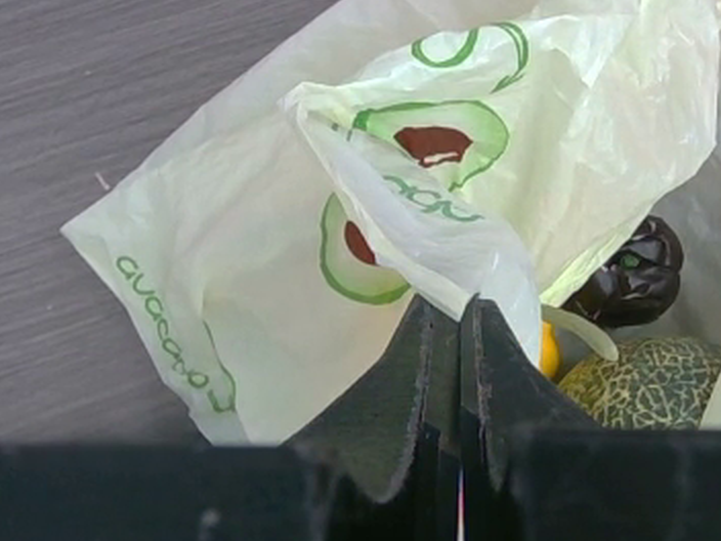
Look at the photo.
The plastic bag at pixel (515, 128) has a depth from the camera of 0.189m.
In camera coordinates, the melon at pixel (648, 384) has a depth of 0.278m.
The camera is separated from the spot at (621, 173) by 0.199m.
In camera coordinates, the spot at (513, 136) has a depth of 0.190m.
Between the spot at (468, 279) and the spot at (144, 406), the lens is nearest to the spot at (468, 279).
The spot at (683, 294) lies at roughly 0.388m from the camera.
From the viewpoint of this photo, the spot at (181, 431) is 0.389m away.
